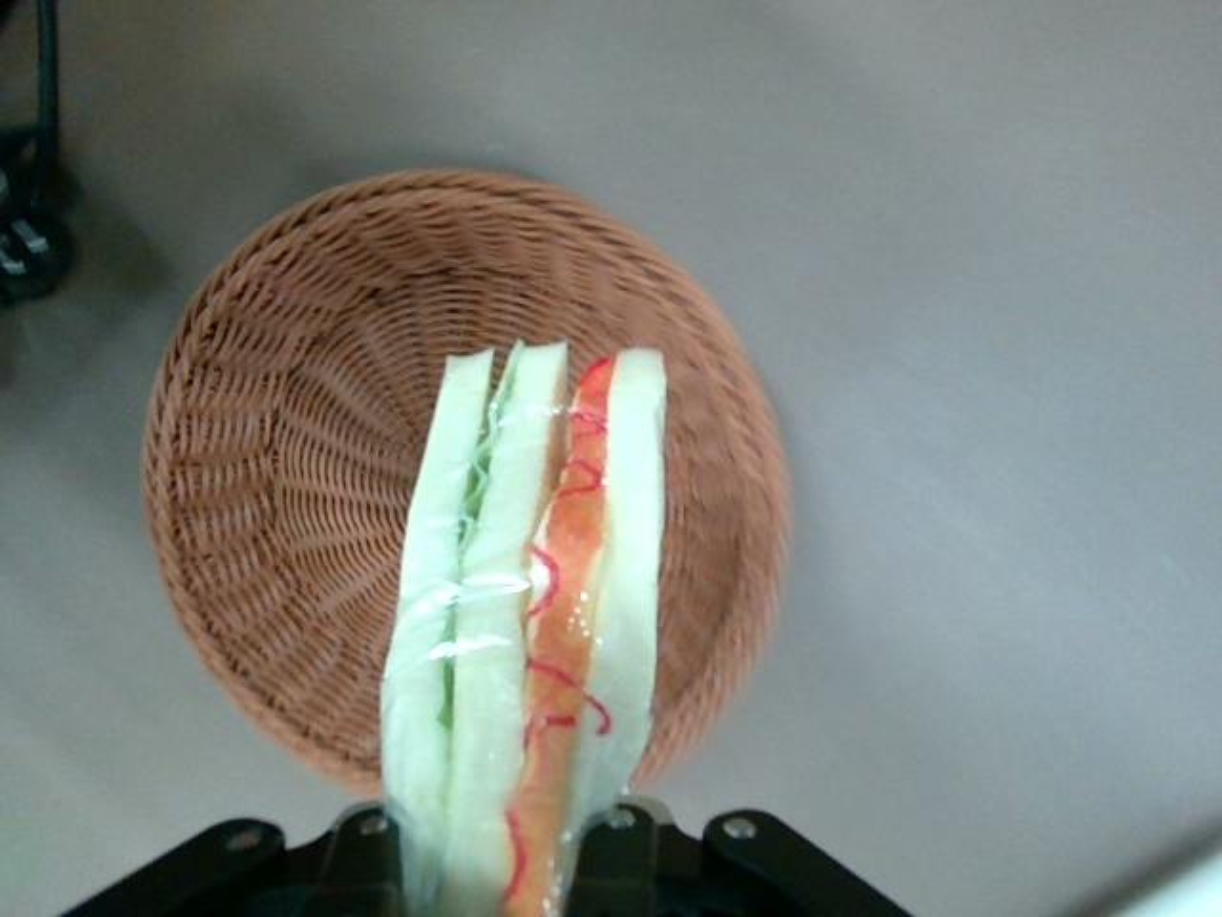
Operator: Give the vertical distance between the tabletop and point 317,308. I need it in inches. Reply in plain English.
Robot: Relative to the tabletop, the height of point 317,308 is 1.0 in.
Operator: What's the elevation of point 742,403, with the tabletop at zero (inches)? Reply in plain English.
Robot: Point 742,403 is 1.5 in above the tabletop.
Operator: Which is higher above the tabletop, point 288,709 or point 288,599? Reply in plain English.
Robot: Of point 288,709 and point 288,599, point 288,709 is higher.
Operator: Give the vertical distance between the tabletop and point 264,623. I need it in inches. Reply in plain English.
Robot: Relative to the tabletop, the height of point 264,623 is 1.3 in.
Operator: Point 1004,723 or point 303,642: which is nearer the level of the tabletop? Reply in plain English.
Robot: Of point 1004,723 and point 303,642, point 1004,723 is lower.
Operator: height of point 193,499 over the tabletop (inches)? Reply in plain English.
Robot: Measured up from the tabletop, point 193,499 is at 1.8 in.
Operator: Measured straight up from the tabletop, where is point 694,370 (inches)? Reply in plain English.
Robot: Measured up from the tabletop, point 694,370 is at 1.2 in.
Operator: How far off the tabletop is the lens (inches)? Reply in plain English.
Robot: The camera is 13.5 in above the tabletop.
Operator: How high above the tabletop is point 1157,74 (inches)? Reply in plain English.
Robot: Point 1157,74 is 0.0 in above the tabletop.
